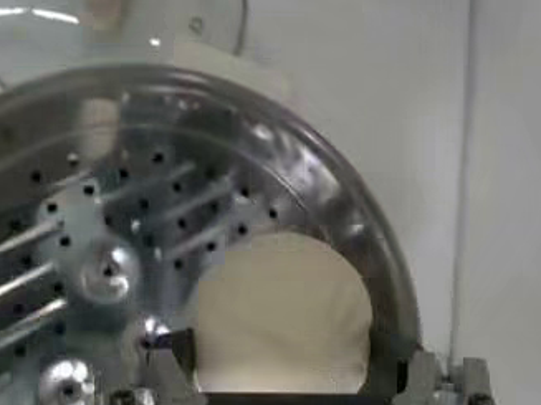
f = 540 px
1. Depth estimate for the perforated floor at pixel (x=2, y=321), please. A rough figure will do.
Around 31 cm.
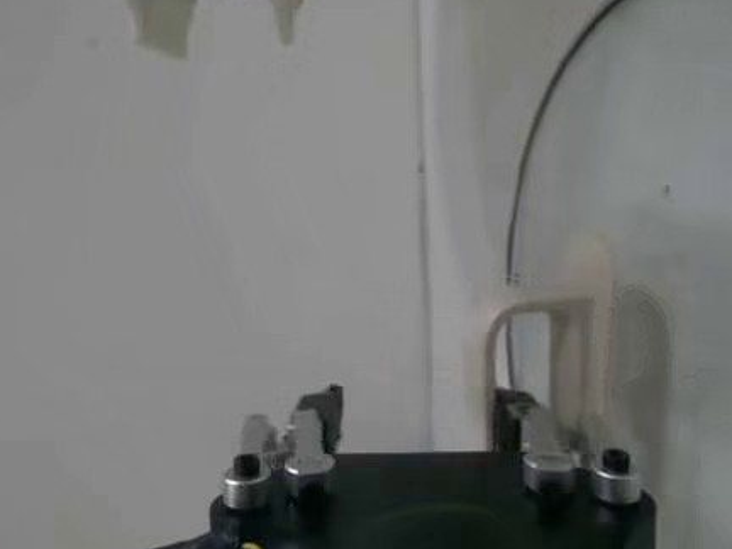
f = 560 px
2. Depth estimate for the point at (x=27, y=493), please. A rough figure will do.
Around 60 cm.
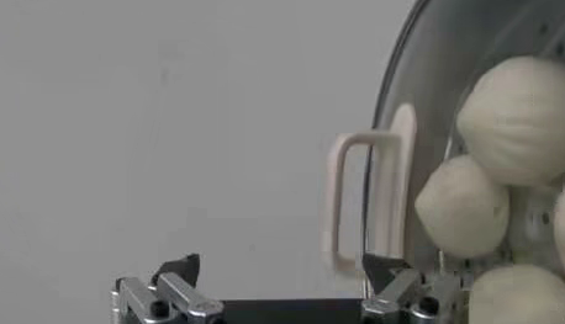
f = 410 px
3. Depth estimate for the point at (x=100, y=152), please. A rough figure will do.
Around 55 cm.
